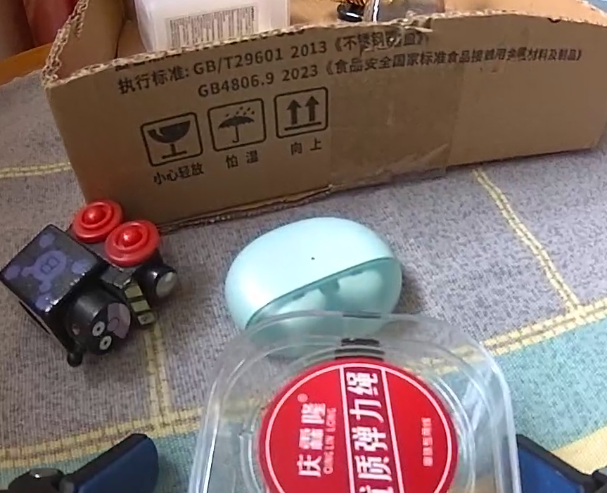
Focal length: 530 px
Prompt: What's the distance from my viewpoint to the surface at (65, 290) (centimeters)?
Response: Around 15.7 cm.

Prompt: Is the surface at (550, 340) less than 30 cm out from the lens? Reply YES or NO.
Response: YES.

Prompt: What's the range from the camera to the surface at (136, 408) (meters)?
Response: Around 0.155 m.

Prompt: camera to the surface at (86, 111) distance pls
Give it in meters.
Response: Around 0.162 m.

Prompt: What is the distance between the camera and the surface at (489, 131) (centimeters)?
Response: Around 21.9 cm.

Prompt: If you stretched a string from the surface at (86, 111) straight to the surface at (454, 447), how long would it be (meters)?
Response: Around 0.150 m.

